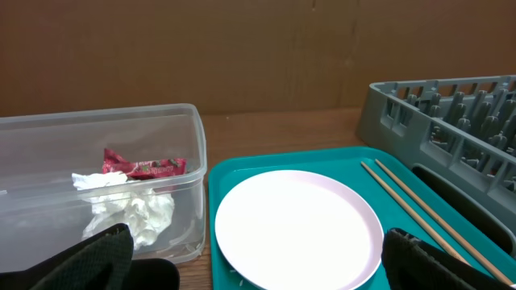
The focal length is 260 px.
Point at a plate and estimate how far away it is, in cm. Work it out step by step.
Position in the image: (300, 232)
Opposite edges: (214, 229), (382, 229)
Size in the image = 382 - 214 = 168 px
Real size ≈ 18.3 cm
Distance = focal length × real size / size in the image = 260 × 18.3 / 168 = 28.3 cm
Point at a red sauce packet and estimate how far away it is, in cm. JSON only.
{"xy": [143, 170], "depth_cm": 34.1}
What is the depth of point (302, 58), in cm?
58.1
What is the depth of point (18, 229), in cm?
21.1
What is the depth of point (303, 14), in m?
0.536
